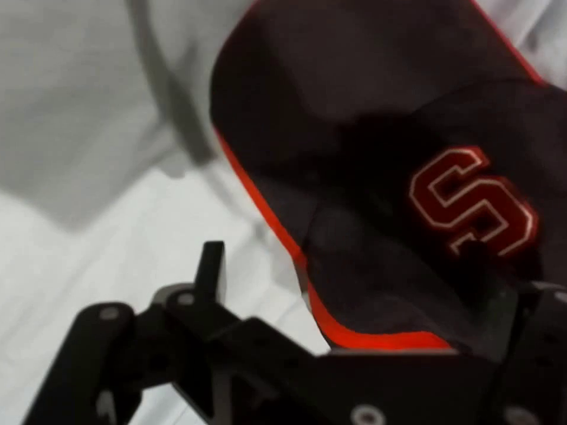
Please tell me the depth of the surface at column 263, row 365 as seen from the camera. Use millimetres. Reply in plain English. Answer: The range from the camera to the surface at column 263, row 365 is 83 millimetres.
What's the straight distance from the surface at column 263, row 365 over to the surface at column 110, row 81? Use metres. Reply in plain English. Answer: As the crow flies, the surface at column 263, row 365 to the surface at column 110, row 81 is 0.166 metres.
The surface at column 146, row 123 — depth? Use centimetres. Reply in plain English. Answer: Measured from the camera, the surface at column 146, row 123 is 21.2 centimetres away.
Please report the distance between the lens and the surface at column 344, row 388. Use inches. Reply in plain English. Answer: The distance between the lens and the surface at column 344, row 388 is 3.0 inches.
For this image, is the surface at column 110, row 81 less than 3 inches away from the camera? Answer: no
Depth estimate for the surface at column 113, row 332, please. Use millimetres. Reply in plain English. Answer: From the lens, the surface at column 113, row 332 is about 98 millimetres away.
